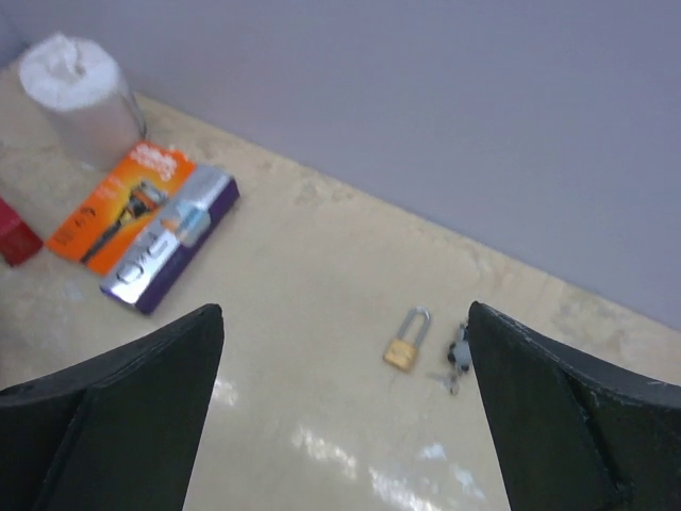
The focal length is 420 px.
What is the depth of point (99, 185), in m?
0.510
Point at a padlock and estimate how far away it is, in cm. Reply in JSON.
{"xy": [400, 353], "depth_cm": 45.3}
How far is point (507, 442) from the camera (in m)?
0.112
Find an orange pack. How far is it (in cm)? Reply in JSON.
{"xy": [96, 236], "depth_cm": 47.9}
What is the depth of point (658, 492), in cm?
6.2
